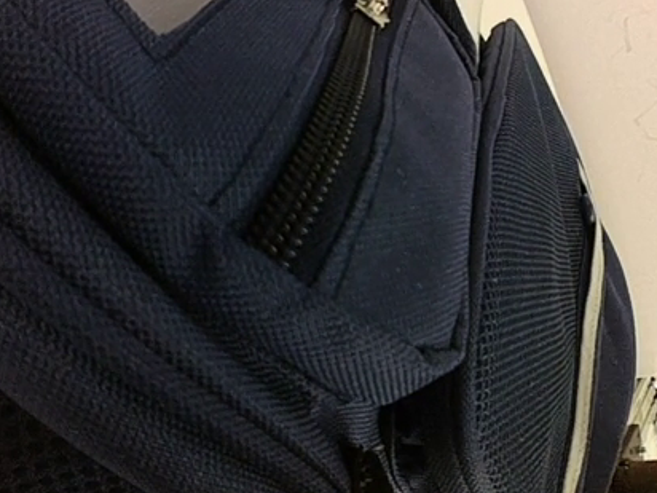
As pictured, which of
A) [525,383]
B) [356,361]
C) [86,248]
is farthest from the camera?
[525,383]

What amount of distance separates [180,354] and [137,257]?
0.01m

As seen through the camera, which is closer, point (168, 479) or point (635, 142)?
point (168, 479)

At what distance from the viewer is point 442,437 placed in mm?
110

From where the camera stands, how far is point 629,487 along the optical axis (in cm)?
48.0

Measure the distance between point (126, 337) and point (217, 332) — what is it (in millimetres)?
14

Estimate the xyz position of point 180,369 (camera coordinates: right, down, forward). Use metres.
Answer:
(-0.020, 0.017, 0.071)

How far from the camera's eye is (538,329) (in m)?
0.14

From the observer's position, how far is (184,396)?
70 mm

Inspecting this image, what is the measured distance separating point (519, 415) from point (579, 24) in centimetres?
64.6

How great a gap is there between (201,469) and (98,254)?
0.107 ft

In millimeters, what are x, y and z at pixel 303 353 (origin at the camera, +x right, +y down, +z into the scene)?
(-4, 16, 83)

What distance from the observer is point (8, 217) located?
0.06 metres

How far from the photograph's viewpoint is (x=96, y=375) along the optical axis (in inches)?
2.55

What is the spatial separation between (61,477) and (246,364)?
34mm

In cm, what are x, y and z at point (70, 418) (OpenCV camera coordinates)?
(-3.4, 2.3, 6.4)

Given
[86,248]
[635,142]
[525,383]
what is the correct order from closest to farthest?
1. [86,248]
2. [525,383]
3. [635,142]

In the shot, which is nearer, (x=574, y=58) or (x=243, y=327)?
(x=243, y=327)

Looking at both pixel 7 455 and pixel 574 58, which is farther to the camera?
pixel 574 58

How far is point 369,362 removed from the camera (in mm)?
89

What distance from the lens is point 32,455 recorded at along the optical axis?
0.224ft

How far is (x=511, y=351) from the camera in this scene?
12.8 centimetres

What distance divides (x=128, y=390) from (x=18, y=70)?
0.150 feet
